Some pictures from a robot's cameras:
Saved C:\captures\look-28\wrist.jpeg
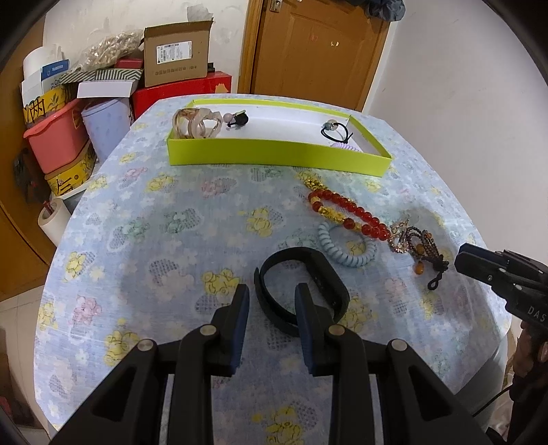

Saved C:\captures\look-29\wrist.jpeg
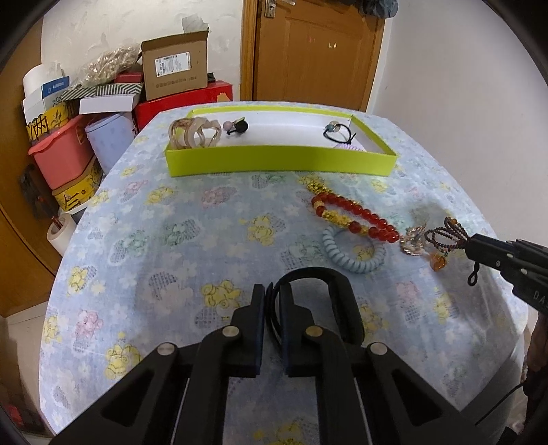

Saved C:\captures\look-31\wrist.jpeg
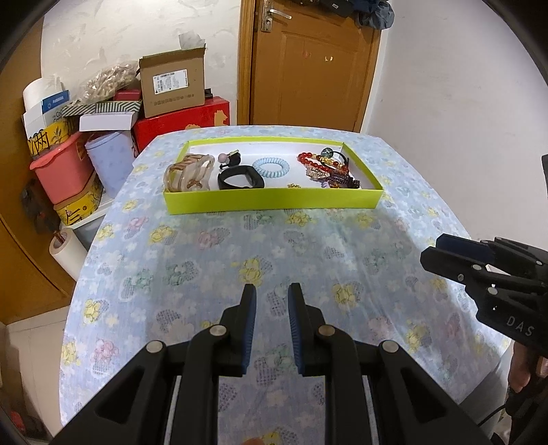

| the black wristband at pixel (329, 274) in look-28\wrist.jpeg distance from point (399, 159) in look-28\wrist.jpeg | 31.2 cm |
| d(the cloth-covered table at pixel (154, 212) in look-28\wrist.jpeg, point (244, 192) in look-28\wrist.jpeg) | 8.6 cm |
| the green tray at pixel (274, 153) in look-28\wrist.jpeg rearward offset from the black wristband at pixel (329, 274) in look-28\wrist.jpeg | 7.4 cm |
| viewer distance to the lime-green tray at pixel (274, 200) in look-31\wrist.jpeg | 24.1 cm |
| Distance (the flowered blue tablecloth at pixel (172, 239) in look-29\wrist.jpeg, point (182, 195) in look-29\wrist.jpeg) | 5.5 cm |
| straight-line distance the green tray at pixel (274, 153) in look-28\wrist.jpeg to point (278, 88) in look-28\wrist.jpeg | 94.8 cm |
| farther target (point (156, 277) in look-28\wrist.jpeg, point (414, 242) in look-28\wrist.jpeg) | point (414, 242) in look-28\wrist.jpeg |
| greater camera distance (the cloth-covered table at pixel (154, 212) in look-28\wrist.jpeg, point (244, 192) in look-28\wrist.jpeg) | point (244, 192) in look-28\wrist.jpeg |
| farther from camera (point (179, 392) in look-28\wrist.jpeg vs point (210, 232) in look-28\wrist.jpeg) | point (210, 232) in look-28\wrist.jpeg |
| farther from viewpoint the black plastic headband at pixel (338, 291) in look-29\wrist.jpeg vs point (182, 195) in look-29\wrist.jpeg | point (182, 195) in look-29\wrist.jpeg |
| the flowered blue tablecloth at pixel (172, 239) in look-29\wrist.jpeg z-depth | 15.7 cm |
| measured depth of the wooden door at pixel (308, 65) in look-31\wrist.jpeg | 82.1 cm |
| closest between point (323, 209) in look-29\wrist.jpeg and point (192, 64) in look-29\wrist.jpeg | point (323, 209) in look-29\wrist.jpeg |
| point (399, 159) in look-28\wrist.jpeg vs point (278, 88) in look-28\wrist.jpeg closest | point (399, 159) in look-28\wrist.jpeg |
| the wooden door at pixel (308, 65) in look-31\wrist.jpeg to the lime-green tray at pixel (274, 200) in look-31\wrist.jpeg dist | 104.2 cm |
